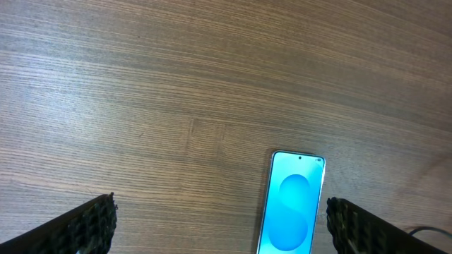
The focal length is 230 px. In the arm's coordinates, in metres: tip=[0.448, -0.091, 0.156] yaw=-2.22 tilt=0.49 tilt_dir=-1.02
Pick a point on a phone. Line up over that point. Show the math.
Phone: at (297, 168)
Going straight down, the gripper lands at: (196, 156)
Error right in the image ≈ 0.121 m
Error up in the image ≈ -0.016 m
Image right, in the arm's axes = (cos(yaw), sin(yaw)) = (cos(-2.22), sin(-2.22)) = (-0.605, -0.797)
Image up, in the arm's axes = (-sin(yaw), cos(yaw)) = (0.797, -0.605)
Move = error right × image right + error up × image up = 0.121 × (-0.605, -0.797) + (-0.016) × (0.797, -0.605) = (-0.086, -0.087) m
New position = tip + move = (0.448, -0.091) + (-0.086, -0.087) = (0.362, -0.178) m
Distance to move = √((-0.086)² + (-0.087)²) = 0.122 m
Already lined up (within 0.02 m)? 0.122 ≥ 0.02, so no
